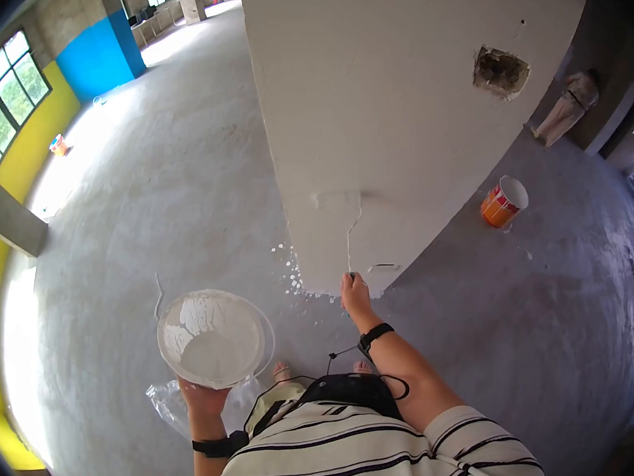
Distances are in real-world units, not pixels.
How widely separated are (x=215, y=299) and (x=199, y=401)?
0.667 ft

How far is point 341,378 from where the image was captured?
1.392 ft

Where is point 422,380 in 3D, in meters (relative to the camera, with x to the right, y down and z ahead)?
(0.169, 0.227, 0.324)

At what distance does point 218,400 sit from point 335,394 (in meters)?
0.227

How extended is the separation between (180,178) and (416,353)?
6.834ft

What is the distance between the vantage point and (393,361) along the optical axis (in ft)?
1.300

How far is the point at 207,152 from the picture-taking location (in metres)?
1.962

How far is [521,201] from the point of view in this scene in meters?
1.367

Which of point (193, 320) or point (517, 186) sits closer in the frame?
point (193, 320)

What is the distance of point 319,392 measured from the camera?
1.336 ft

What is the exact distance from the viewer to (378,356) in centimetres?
43.1

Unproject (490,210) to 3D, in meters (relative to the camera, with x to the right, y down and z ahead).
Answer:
(1.353, -0.220, 1.594)

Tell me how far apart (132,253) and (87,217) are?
1.005m

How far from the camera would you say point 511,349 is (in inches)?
48.34

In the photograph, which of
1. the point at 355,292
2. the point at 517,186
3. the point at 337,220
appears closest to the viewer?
the point at 355,292

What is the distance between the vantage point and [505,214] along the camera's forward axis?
1.473 metres

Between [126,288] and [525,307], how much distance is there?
3.051m

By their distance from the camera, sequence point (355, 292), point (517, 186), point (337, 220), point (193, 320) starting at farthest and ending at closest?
point (517, 186) → point (337, 220) → point (355, 292) → point (193, 320)

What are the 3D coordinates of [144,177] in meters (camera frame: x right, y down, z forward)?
(-1.602, -0.572, 1.866)

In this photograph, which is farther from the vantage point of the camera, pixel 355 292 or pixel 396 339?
pixel 355 292

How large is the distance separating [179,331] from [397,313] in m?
1.280

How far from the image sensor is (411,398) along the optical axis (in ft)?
1.016
